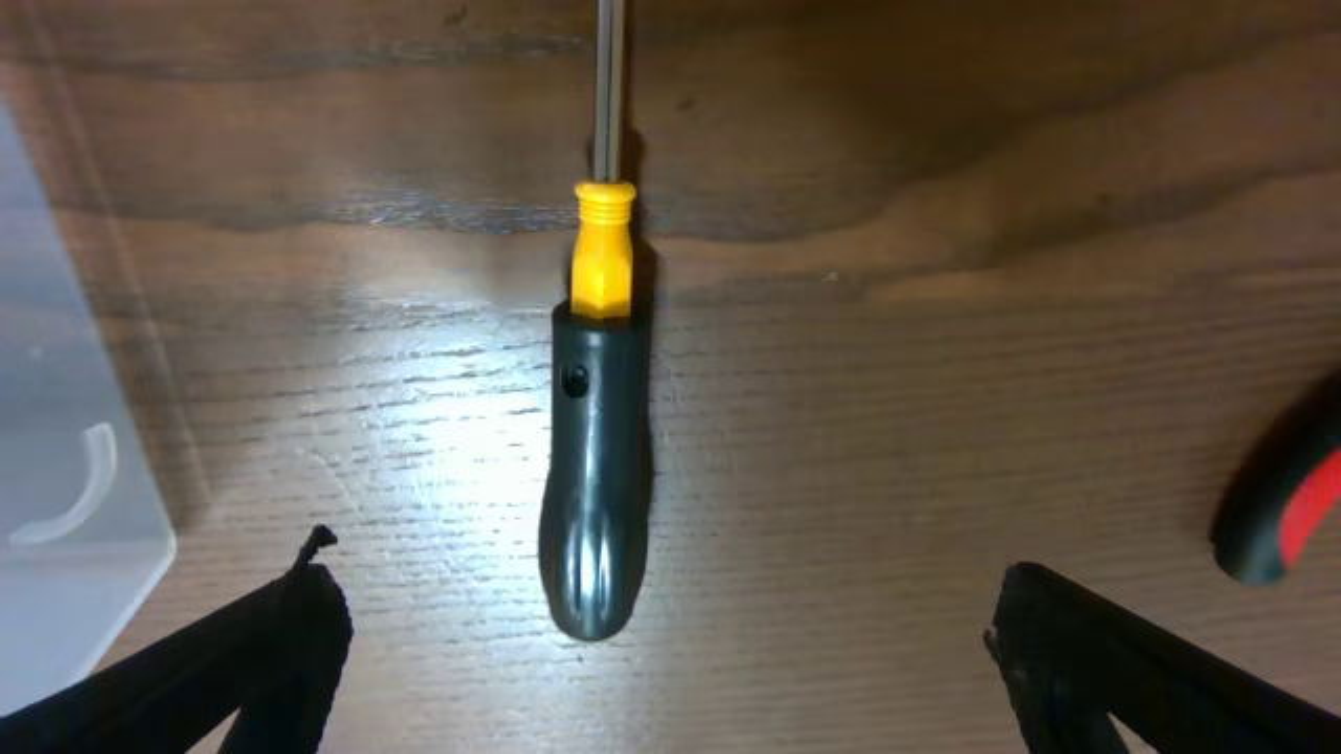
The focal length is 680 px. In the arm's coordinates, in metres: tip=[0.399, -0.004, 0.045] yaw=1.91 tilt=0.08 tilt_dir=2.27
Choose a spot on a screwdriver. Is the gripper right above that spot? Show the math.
Screwdriver: at (598, 491)
Where the gripper would land: (649, 462)
Error right in the picture ~ -0.010 m
Error up in the picture ~ -0.003 m
Picture right, in the arm's axes = (cos(yaw), sin(yaw)) = (cos(1.91), sin(1.91)) = (-0.333, 0.943)
Picture up, in the arm's axes = (-sin(yaw), cos(yaw)) = (-0.943, -0.333)
Move = error right * picture right + error up * picture up = -0.010 * (-0.333, 0.943) + (-0.003) * (-0.943, -0.333) = (0.006, -0.008) m
Goal = tip + move = (0.399, -0.004) + (0.006, -0.008) = (0.405, -0.012) m
Length of the move = sqrt(0.006**2 + (-0.008)**2) = 0.010 m
Lined up (within 0.02 m)? 0.010 < 0.02, so yes
